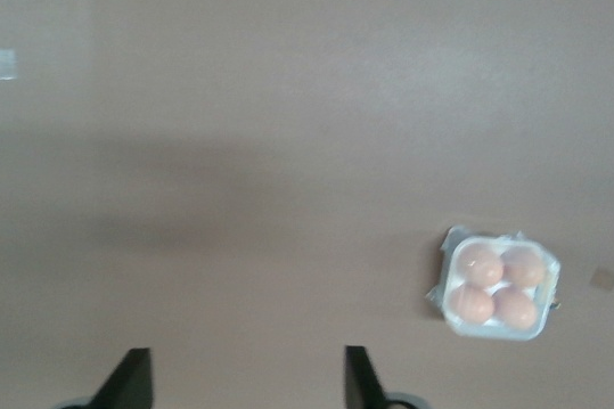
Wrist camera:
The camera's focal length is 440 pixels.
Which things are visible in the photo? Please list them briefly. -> Clear package of egg-like items, two dark gripper fingers, tape-like patches, plain surface
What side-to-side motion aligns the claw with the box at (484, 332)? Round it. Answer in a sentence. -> The lateral offset of the box at (484, 332) from the gripper fingertips is 9 inches right.
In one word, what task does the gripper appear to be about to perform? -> Grasping
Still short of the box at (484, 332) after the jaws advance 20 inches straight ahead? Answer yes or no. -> no
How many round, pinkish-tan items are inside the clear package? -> Four items
